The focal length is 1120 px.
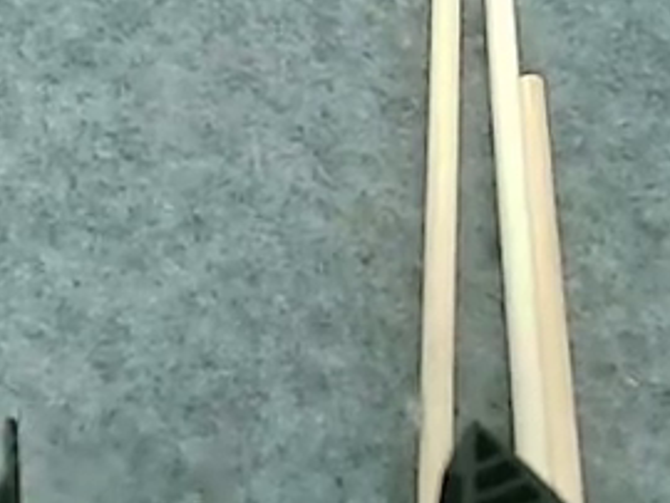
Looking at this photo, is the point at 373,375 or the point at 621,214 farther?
the point at 621,214

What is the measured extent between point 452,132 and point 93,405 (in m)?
0.088

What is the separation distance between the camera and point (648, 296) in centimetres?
22.6

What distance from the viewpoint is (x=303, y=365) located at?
0.196 m

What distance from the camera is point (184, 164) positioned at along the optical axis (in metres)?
0.202

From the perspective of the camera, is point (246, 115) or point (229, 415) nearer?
point (229, 415)

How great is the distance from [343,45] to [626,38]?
6.3 cm

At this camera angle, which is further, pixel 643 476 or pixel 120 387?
pixel 643 476

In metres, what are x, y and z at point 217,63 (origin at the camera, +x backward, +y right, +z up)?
(-0.212, -0.022, 0.036)

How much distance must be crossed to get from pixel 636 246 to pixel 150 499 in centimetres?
10.9

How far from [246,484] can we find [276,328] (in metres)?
0.028

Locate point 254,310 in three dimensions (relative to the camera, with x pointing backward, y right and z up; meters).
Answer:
(-0.196, -0.014, -0.010)

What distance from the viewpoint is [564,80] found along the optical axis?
0.782 feet

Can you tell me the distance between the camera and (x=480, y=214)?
0.721ft

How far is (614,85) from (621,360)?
59 mm

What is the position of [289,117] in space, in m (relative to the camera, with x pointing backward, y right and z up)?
(-0.213, -0.009, 0.025)

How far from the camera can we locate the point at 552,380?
0.208 m

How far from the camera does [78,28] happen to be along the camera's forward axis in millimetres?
205

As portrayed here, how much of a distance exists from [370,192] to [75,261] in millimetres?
58

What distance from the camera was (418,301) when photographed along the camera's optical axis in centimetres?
20.8

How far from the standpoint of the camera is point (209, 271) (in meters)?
0.196
